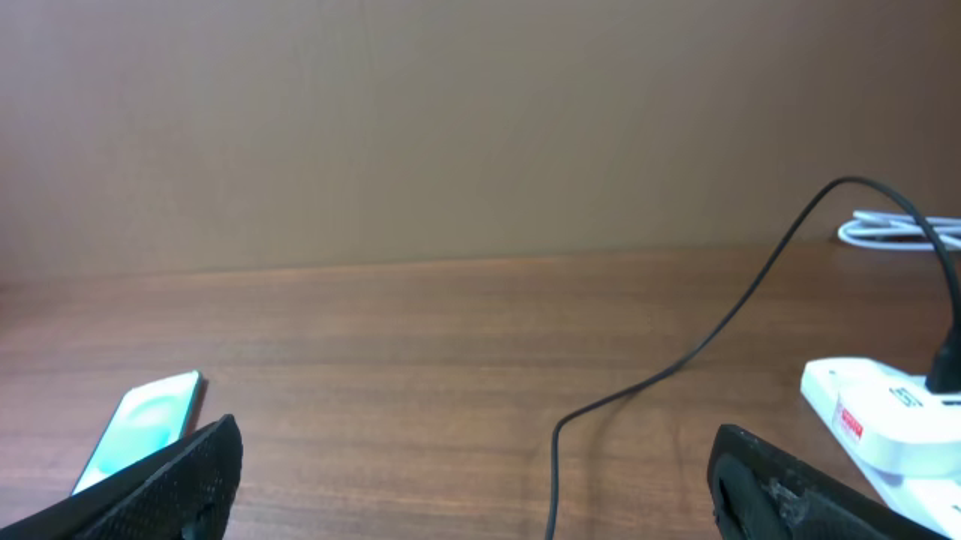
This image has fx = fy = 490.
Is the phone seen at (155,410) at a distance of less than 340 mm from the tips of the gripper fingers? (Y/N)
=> N
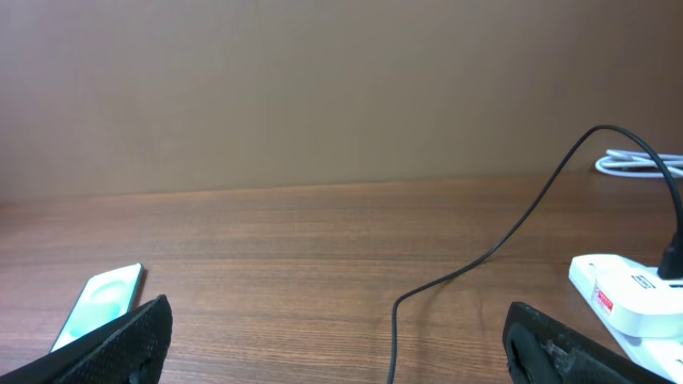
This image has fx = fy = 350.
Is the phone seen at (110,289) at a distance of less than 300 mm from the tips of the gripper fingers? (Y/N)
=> N
